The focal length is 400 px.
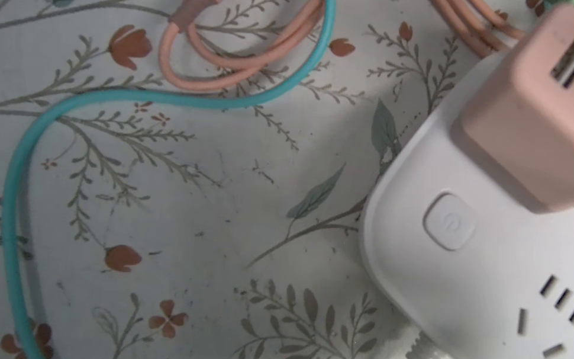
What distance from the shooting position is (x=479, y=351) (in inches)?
4.46

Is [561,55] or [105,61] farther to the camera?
[105,61]

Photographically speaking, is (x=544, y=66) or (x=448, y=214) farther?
(x=448, y=214)

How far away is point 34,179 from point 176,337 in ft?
0.242

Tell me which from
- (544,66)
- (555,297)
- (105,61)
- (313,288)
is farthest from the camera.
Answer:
(105,61)

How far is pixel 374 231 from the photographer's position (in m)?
0.124

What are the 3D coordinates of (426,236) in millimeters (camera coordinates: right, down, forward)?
(45, 17, 121)

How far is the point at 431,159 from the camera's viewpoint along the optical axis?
0.123 metres

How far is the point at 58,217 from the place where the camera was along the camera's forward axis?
0.166 metres

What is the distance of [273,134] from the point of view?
0.534ft

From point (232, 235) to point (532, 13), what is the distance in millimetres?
154

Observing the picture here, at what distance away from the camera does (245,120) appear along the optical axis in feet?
0.541

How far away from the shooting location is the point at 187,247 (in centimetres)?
16.0

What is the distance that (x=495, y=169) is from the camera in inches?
4.72

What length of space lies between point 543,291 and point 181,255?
12.8 centimetres

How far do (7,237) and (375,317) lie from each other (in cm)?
13.0

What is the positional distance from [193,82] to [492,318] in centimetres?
13.2

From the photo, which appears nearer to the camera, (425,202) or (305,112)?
(425,202)

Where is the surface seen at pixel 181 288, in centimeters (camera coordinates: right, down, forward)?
(-3.6, 3.7, 15.8)

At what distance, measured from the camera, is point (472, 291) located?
116 millimetres

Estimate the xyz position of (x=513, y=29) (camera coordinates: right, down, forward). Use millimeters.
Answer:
(96, -60, 155)

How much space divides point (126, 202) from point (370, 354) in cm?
10.4

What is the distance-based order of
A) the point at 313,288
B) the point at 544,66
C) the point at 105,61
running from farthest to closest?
the point at 105,61 > the point at 313,288 > the point at 544,66
